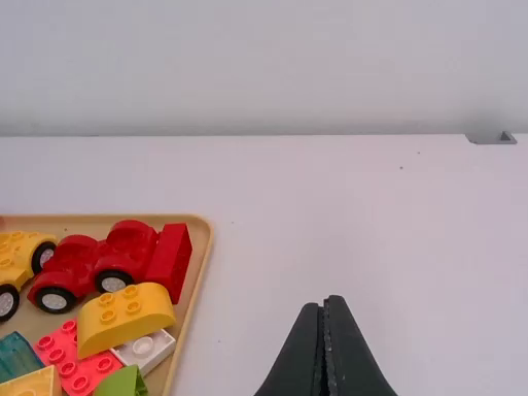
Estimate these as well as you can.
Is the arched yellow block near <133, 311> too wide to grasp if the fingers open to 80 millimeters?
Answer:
No
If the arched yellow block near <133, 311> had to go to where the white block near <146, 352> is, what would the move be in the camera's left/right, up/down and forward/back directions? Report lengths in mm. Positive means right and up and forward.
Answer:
[+9, -27, +0]
